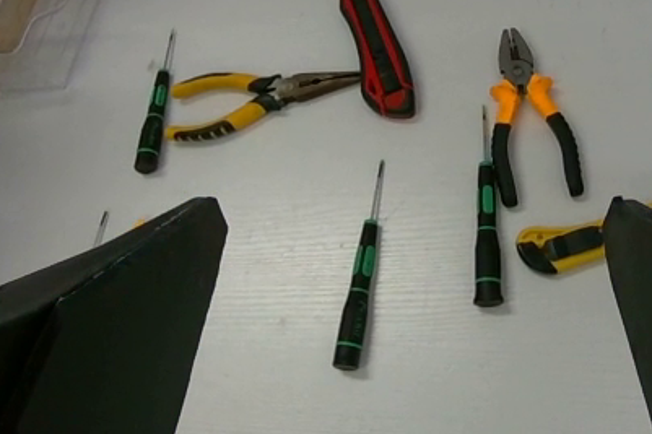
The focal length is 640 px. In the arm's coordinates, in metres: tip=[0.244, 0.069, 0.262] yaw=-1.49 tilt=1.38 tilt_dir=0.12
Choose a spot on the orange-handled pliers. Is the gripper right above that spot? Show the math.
Orange-handled pliers: at (517, 83)
Spot straight below the gripper: (514, 379)
Offset right in the image ≈ 0.019 m
Offset up in the image ≈ 0.197 m
Image right, in the arm's axes = (cos(yaw), sin(yaw)) = (cos(-1.49), sin(-1.49)) = (0.081, -0.997)
Image up, in the arm's axes = (-sin(yaw), cos(yaw)) = (0.997, 0.081)
Move = offset right × image right + offset up × image up = 0.019 × (0.081, -0.997) + 0.197 × (0.997, 0.081) = (0.198, -0.003) m
New position = tip + move = (0.244, 0.069) + (0.198, -0.003) = (0.442, 0.066) m
Distance to move = √(0.198² + (-0.003)²) = 0.198 m
Lined up (within 0.02 m)? 0.198 ≥ 0.02, so no
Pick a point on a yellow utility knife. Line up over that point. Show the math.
Yellow utility knife: at (553, 251)
Spot straight below the gripper: (514, 379)
Offset right in the image ≈ 0.030 m
Offset up in the image ≈ 0.073 m
Image right, in the arm's axes = (cos(yaw), sin(yaw)) = (cos(-1.49), sin(-1.49)) = (0.081, -0.997)
Image up, in the arm's axes = (-sin(yaw), cos(yaw)) = (0.997, 0.081)
Move = offset right × image right + offset up × image up = 0.030 × (0.081, -0.997) + 0.073 × (0.997, 0.081) = (0.075, -0.024) m
New position = tip + move = (0.244, 0.069) + (0.075, -0.024) = (0.319, 0.045) m
Distance to move = √(0.075² + (-0.024)²) = 0.079 m
Lined up before moving (within 0.02 m)? 0.079 ≥ 0.02, so no
